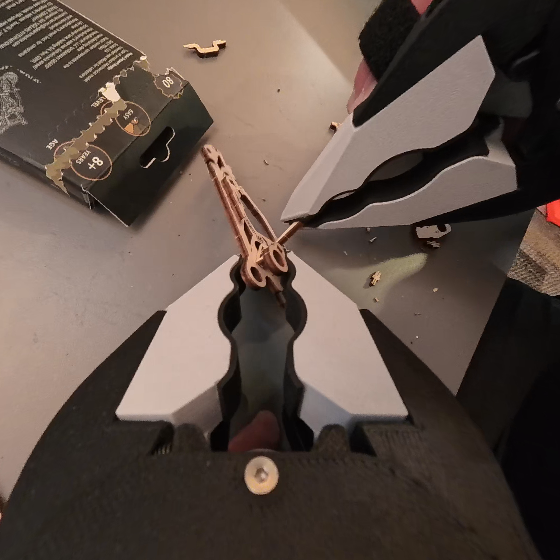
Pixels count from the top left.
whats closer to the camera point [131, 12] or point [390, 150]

point [390, 150]

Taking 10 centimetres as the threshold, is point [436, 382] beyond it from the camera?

No.

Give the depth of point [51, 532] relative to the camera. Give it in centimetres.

4.0

